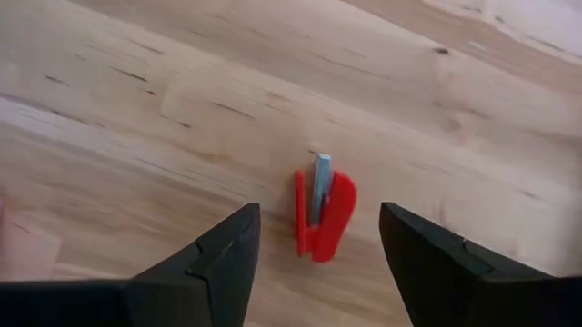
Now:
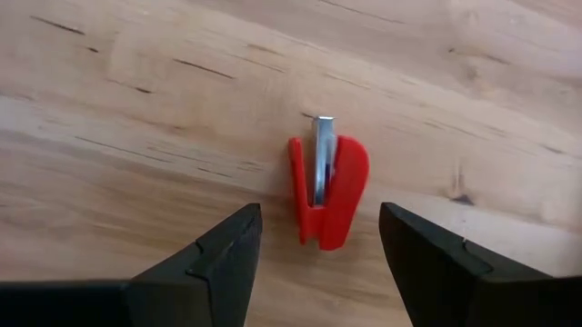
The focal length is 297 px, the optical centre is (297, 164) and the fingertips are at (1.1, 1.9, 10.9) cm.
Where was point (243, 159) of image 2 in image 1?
[257, 183]
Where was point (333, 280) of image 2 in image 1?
[324, 290]
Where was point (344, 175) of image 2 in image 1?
[336, 203]
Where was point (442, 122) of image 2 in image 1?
[426, 163]
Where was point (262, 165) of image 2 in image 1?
[272, 189]
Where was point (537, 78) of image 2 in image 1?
[516, 132]
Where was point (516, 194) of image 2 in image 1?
[494, 230]
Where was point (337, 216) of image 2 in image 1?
[329, 235]
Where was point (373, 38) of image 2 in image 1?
[369, 91]
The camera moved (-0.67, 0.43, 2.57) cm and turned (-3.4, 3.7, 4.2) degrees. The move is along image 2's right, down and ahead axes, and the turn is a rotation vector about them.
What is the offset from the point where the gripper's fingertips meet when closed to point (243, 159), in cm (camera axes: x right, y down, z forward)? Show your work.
In image 1: (257, 183)
Lens distortion: small
Without the rotation = (257, 183) rotated by (3.4, -3.7, -4.2) degrees = (238, 169)
Shift in y = 169 - 159 = 10 px
Pixels from centre = 169 - 164 = 5 px
Depth = (focal length · move down - pixels from centre · move ahead) / shift = (297 · 0.43 - 5 · 2.57) / 10 = (127.71 - 12.85) / 10 = 114.86 / 10 = 11.5 cm
Right of the camera = (x - centre x) · depth / focal length = (243 - 297) · 11.5 / 297 = -2.1 cm
Down from the camera = (y - centre y) · depth / focal length = (159 - 164) · 11.5 / 297 = -0.2 cm
Offset = (right, down, depth) - fingertips = (-2.1, -0.2, 11.5) - (1.1, 1.9, 10.9) = (-3.2, -2.1, 0.6) cm
Is that point where the fingertips would close? maybe
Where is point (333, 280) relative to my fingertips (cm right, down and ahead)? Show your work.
In image 1: (324, 290)
Lens distortion: small
Without the rotation = (324, 290) rotated by (3.4, -3.7, -4.2) degrees = (313, 268)
Shift in x = 313 - 333 = -20 px
Pixels from centre = 313 - 297 = 16 px
Depth = (focal length · move right - pixels from centre · move ahead) / shift = (297 · (-0.67) - 16 · 2.57) / (-20) = (-198.99 - 41.12) / (-20) = -240.11 / (-20) = 12.0 cm
Right of the camera = (x - centre x) · depth / focal length = (333 - 297) · 12.0 / 297 = 1.5 cm
Down from the camera = (y - centre y) · depth / focal length = (280 - 164) · 12.0 / 297 = 4.7 cm
Offset = (right, down, depth) - fingertips = (1.5, 4.7, 12.0) - (1.1, 1.9, 10.9) = (0.4, 2.8, 1.1) cm
Is that point where the fingertips would close? no
